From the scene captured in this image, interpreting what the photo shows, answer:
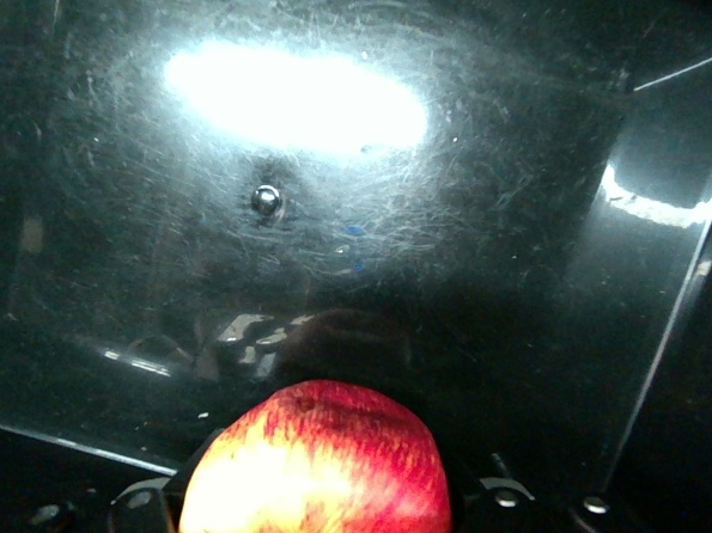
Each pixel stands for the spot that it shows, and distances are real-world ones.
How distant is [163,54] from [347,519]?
15.0cm

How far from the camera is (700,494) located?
0.467ft

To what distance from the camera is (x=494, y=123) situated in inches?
6.09

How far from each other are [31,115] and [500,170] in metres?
0.160

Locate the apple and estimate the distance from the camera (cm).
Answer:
(321,470), 10.2 cm

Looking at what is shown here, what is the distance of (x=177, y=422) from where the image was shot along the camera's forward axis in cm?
16.9

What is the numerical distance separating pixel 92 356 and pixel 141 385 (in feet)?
0.067

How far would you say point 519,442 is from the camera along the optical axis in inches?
6.61

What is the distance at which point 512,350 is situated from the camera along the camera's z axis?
164mm

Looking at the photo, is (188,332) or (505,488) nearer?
(505,488)

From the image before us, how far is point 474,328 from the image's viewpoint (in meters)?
0.163

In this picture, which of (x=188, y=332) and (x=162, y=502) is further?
(x=188, y=332)

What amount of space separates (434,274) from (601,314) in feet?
0.199

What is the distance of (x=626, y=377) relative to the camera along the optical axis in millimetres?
164

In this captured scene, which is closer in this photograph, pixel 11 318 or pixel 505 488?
pixel 505 488

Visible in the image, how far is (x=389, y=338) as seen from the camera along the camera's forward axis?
0.164m

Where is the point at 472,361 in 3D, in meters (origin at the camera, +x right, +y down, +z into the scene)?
(0.041, 0.034, 0.165)

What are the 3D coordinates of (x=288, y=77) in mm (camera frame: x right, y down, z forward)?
(-22, -63, 154)
